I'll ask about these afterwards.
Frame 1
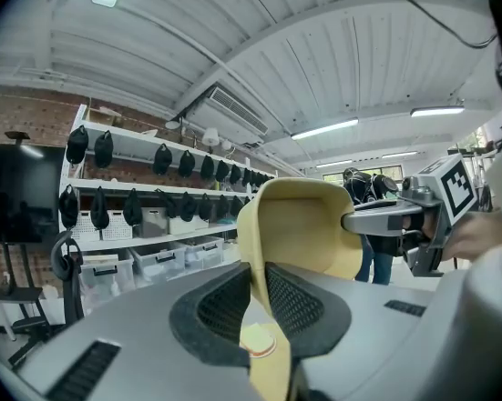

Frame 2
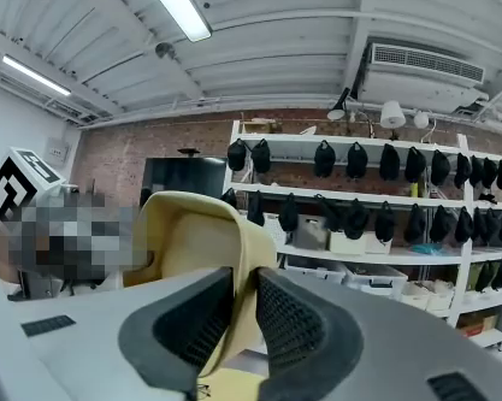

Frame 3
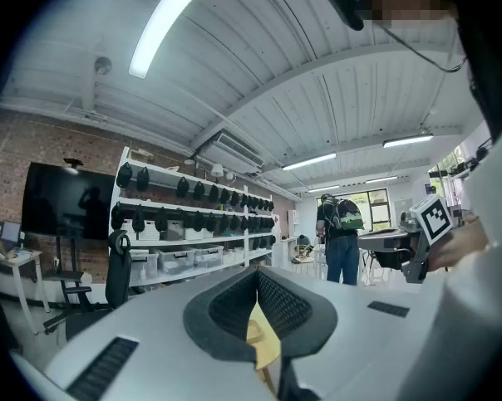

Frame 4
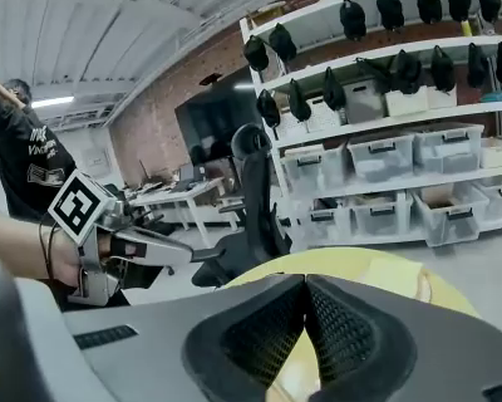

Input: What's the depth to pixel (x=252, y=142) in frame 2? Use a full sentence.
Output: The estimated depth of pixel (x=252, y=142) in frame 2 from the camera is 152 centimeters.
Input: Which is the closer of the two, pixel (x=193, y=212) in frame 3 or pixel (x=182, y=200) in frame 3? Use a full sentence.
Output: Between pixel (x=193, y=212) in frame 3 and pixel (x=182, y=200) in frame 3, the one that comes first in depth is pixel (x=193, y=212) in frame 3.
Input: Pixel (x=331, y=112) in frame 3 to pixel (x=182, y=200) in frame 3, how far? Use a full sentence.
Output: From pixel (x=331, y=112) in frame 3 to pixel (x=182, y=200) in frame 3 it is 298 centimeters.
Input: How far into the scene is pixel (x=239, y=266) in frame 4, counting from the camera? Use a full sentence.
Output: Measured from the camera, pixel (x=239, y=266) in frame 4 is 106 centimeters away.
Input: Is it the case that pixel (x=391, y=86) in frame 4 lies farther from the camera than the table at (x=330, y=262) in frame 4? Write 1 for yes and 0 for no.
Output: 1
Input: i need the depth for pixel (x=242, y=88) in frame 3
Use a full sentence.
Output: Seen from the camera, pixel (x=242, y=88) in frame 3 lies at a depth of 137 centimeters.
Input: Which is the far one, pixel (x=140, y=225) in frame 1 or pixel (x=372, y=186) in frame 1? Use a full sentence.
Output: In terms of distance to the camera, between pixel (x=140, y=225) in frame 1 and pixel (x=372, y=186) in frame 1 the larger belongs to pixel (x=372, y=186) in frame 1.
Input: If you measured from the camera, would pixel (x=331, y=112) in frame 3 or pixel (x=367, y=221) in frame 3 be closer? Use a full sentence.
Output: Measured from the camera, the closer of pixel (x=331, y=112) in frame 3 and pixel (x=367, y=221) in frame 3 is pixel (x=331, y=112) in frame 3.
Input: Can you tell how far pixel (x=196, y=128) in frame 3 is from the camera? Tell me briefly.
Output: Pixel (x=196, y=128) in frame 3 is at a depth of 207 centimeters.
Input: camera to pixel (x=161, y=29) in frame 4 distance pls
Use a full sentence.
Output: The estimated depth of pixel (x=161, y=29) in frame 4 from the camera is 210 centimeters.
